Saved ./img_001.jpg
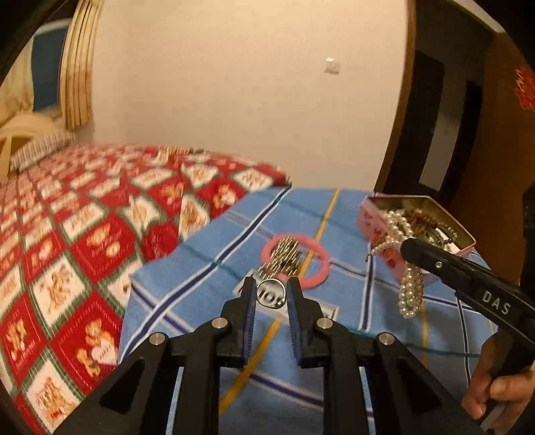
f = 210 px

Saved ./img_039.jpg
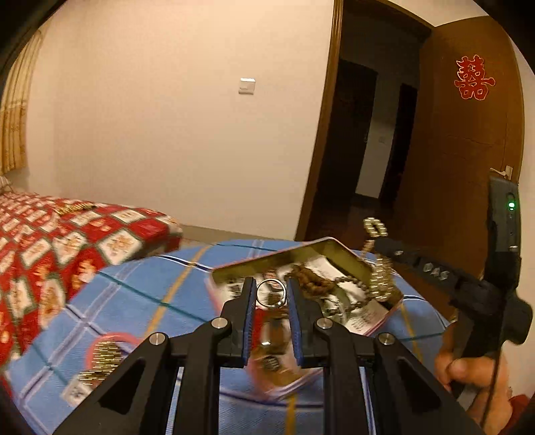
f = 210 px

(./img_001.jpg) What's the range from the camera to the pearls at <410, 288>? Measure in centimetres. About 13.3 centimeters
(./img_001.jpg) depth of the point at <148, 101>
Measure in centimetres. About 132.5 centimeters
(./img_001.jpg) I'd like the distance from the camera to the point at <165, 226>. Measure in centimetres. About 25.5 centimeters
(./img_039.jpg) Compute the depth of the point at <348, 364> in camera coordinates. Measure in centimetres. About 5.5 centimeters
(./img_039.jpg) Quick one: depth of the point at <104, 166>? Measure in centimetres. About 114.6 centimeters
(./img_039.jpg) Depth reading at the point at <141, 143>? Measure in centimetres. About 109.6 centimeters
